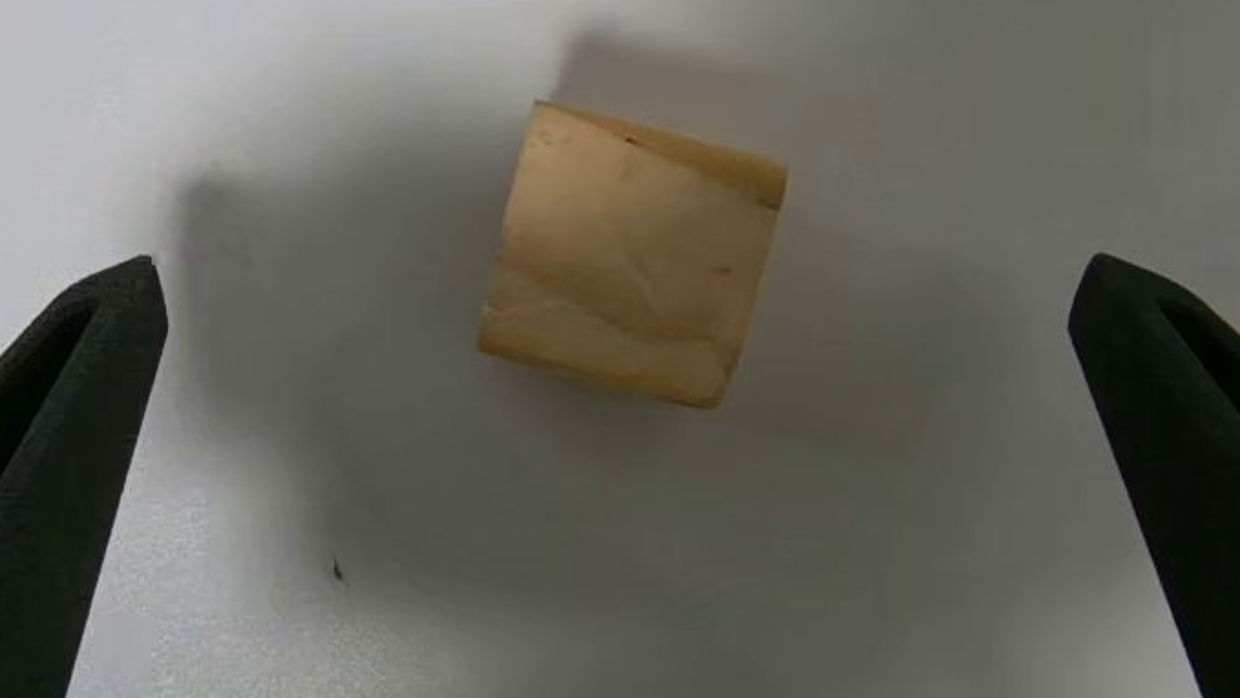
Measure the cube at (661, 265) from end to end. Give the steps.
True size ≈ 2.6 cm
Edges: (502, 223), (759, 292)
Size in pixels = √((759 − 502)² + (292 − 223)²) = 266 px
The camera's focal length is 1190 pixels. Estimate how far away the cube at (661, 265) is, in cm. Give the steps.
Depth = focal length × true size / size in pixels = 1190 × 2.6 / 266 = 11.6 cm
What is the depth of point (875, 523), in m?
0.141
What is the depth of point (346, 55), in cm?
14.0
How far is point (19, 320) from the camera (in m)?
0.144
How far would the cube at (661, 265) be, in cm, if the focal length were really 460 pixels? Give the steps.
Depth = focal length × true size / size in pixels = 460 × 2.6 / 266 = 4.5 cm
